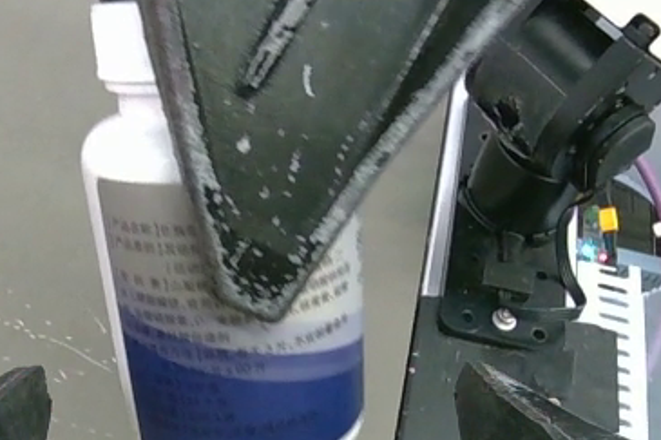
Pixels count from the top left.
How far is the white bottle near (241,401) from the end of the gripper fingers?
2.8 cm

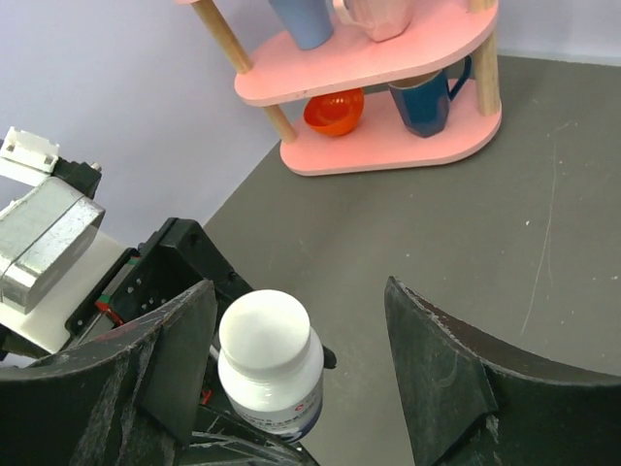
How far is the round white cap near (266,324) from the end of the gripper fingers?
2.8 cm

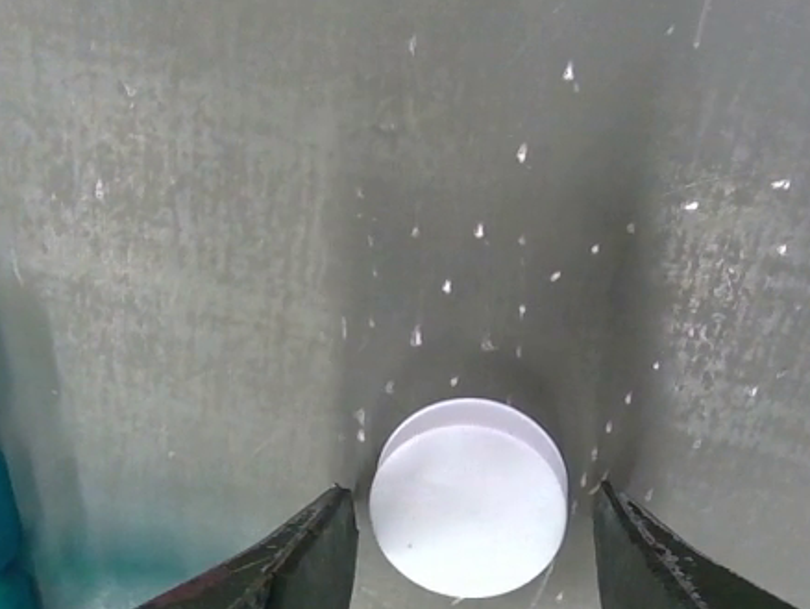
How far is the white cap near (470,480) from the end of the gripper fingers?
1.5 cm

